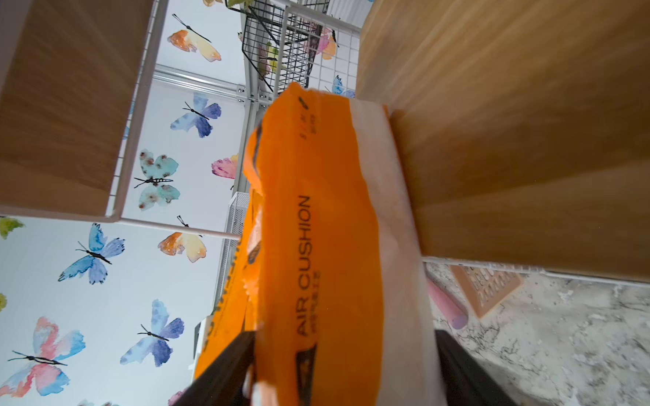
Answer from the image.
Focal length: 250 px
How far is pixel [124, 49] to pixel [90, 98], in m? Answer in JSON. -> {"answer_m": 0.044}
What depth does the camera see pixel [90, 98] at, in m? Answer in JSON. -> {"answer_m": 0.136}
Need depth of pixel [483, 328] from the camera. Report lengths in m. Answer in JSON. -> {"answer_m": 0.332}
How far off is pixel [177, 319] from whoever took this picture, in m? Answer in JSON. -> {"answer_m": 0.620}
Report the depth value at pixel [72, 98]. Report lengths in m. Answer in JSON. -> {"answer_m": 0.125}
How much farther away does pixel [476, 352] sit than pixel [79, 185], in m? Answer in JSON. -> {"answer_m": 0.203}
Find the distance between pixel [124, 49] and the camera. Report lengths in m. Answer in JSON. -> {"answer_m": 0.159}
